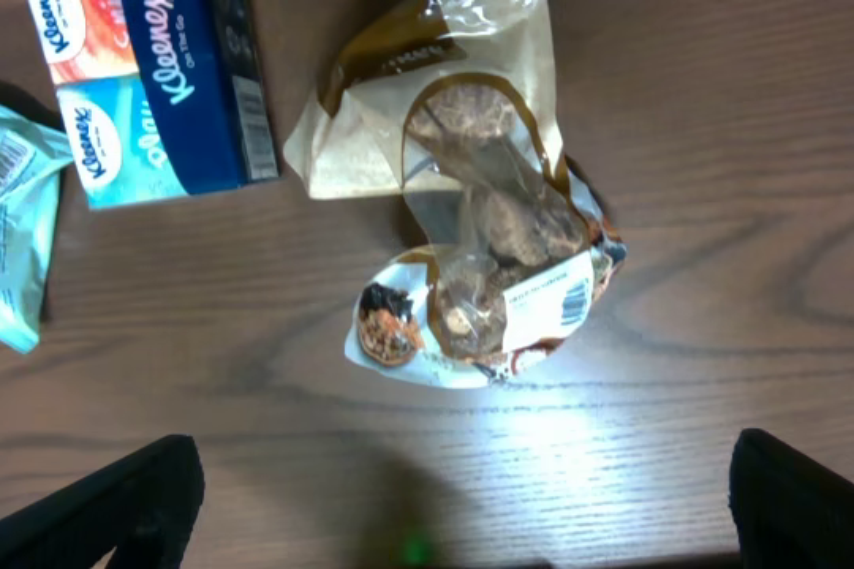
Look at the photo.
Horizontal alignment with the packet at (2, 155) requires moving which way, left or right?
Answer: left
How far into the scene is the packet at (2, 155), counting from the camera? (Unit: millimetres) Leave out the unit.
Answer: 247
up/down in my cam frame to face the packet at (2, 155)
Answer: up
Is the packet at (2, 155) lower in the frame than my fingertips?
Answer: no
